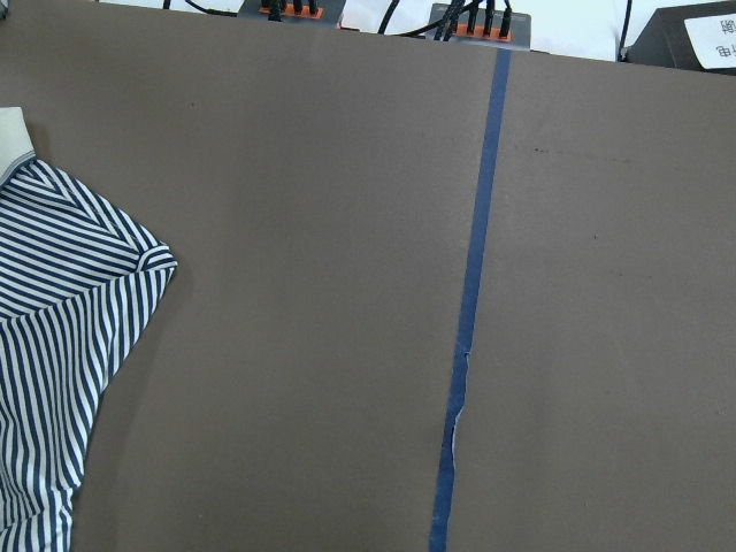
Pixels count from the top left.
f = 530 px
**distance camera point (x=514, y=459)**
31.3 cm

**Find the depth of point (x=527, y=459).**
31.3 cm

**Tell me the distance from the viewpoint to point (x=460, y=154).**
36.7 cm

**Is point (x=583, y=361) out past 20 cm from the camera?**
Yep

